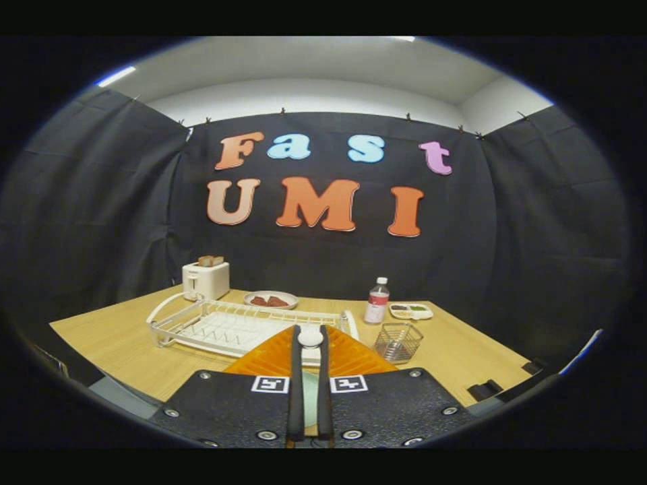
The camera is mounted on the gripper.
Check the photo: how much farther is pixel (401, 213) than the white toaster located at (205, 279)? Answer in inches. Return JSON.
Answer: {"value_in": 10.6}
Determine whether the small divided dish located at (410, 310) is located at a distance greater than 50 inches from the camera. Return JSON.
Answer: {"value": false}
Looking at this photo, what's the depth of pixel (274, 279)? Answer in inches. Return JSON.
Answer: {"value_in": 35.7}
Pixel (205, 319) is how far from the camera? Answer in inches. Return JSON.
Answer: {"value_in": 20.5}
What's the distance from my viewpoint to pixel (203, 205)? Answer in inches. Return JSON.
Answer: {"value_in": 36.8}
